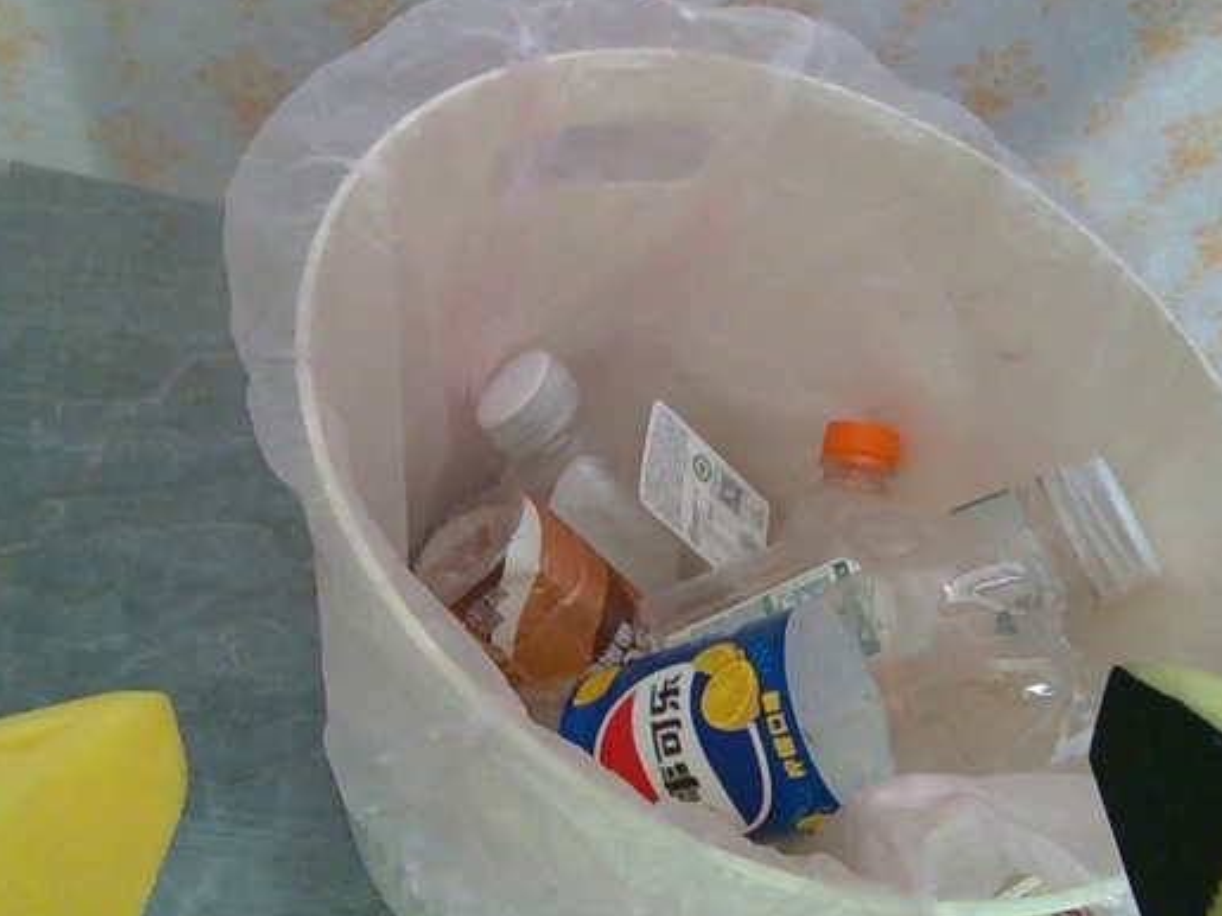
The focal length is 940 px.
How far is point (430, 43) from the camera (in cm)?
26.8
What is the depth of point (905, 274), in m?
0.349
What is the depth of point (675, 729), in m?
0.244
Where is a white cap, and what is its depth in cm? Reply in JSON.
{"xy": [530, 404], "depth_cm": 35.7}
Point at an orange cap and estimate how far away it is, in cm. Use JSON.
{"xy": [857, 444], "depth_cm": 37.5}
